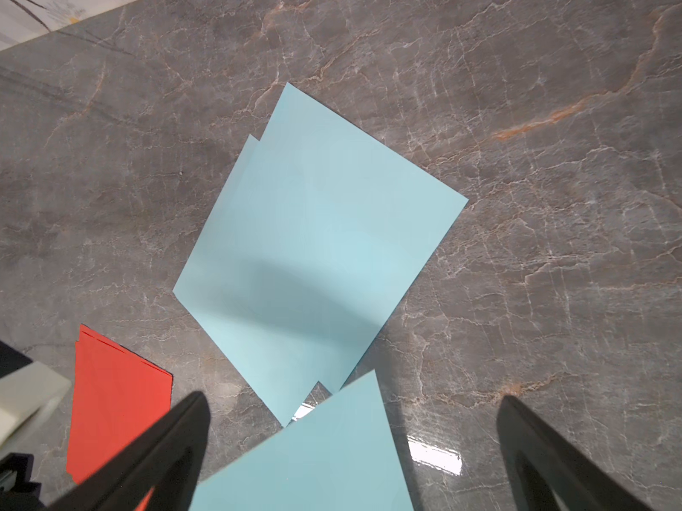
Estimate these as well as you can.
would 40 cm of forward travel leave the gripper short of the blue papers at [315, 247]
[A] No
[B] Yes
[A]
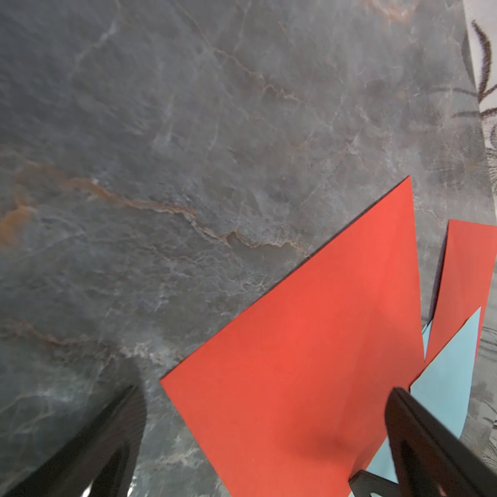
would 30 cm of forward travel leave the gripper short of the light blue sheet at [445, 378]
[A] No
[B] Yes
[A]
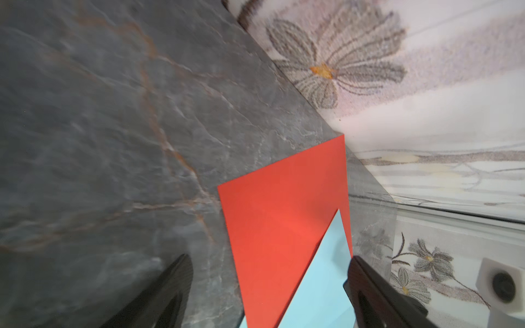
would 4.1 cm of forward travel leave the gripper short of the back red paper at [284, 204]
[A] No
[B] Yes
[B]
